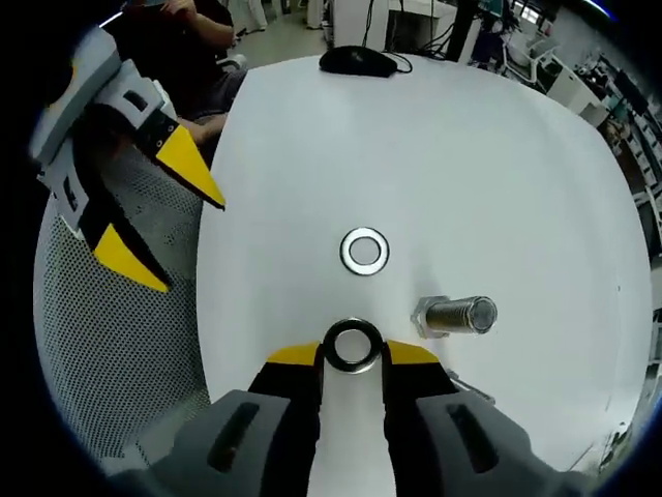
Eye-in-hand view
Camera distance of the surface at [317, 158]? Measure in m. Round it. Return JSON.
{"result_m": 0.19}
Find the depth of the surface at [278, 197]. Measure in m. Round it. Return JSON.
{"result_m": 0.18}
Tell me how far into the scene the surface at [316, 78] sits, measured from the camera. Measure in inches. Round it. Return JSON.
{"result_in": 10}
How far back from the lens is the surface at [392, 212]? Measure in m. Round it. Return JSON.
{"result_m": 0.17}
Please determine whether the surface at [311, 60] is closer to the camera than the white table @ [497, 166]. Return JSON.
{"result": false}
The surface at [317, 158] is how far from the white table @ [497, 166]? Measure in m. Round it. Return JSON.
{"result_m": 0.20}
